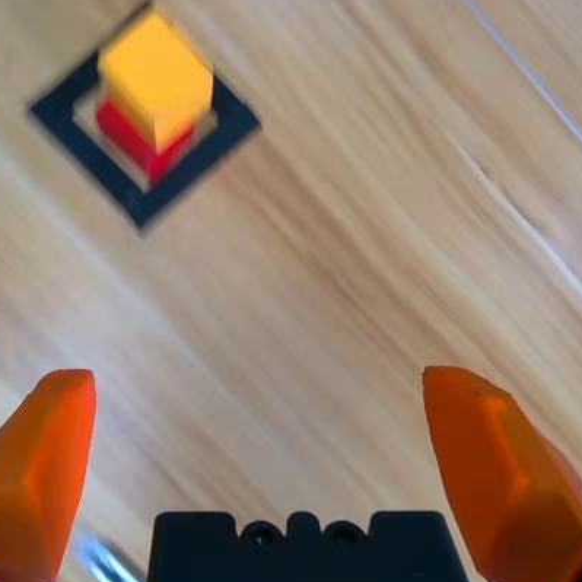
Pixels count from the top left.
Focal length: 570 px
<question>Hey, how wide's the yellow cube?</question>
<answer>Measured across, the yellow cube comes to 5.3 cm.</answer>
